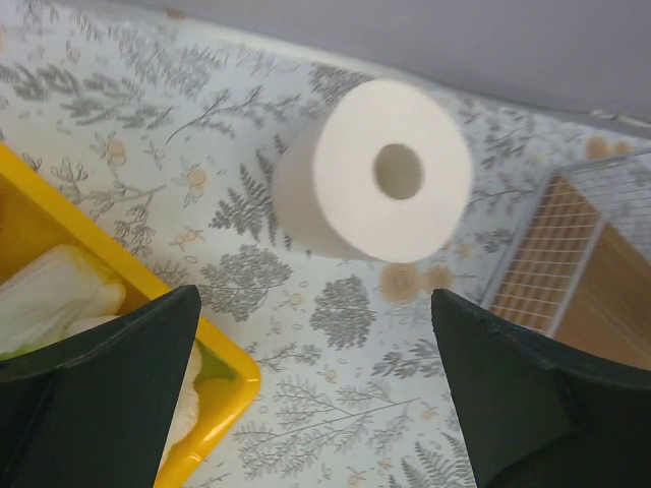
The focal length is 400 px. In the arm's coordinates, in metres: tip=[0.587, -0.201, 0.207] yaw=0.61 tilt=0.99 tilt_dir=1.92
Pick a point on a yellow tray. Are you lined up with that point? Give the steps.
Yellow tray: pixel (23, 239)
Going straight down, the gripper lands at: (233, 283)
Error right in the image ≈ -0.136 m
Error up in the image ≈ 0.028 m
Image right, in the arm's axes = (cos(yaw), sin(yaw)) = (cos(0.61), sin(0.61)) = (0.820, 0.573)
Image up, in the arm's axes = (-sin(yaw), cos(yaw)) = (-0.573, 0.820)
Move = error right × image right + error up × image up = -0.136 × (0.820, 0.573) + 0.028 × (-0.573, 0.820) = (-0.128, -0.055) m
Goal = tip + move = (0.587, -0.201) + (-0.128, -0.055) = (0.459, -0.256) m
Distance to move = √((-0.128)² + (-0.055)²) = 0.139 m
Lined up (within 0.02 m)? 0.139 ≥ 0.02, so no
